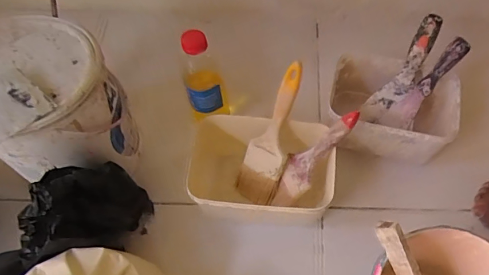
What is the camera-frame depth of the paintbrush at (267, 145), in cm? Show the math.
Edge pixels: (298, 61), (250, 203)
True size across the line of sight ≈ 21.0 cm
Size in the image = √((298 - 250)² + (203 - 61)²) = 150 px
Focal length ≈ 400 px
Depth = focal length × true size / size in the image = 400 × 21.0 / 150 = 56.0 cm
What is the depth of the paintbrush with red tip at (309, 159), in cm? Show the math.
Edge pixels: (346, 113), (281, 206)
True size across the line of sight ≈ 15.9 cm
Size in the image = √((346 - 281)² + (206 - 113)²) = 113 px
Depth = focal length × true size / size in the image = 400 × 15.9 / 113 = 56.3 cm
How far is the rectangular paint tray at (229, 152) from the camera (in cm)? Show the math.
Edge pixels: (187, 169), (336, 169)
True size across the line of sight ≈ 21.6 cm
Size in the image = 336 - 187 = 149 px
Depth = focal length × true size / size in the image = 400 × 21.6 / 149 = 58.0 cm
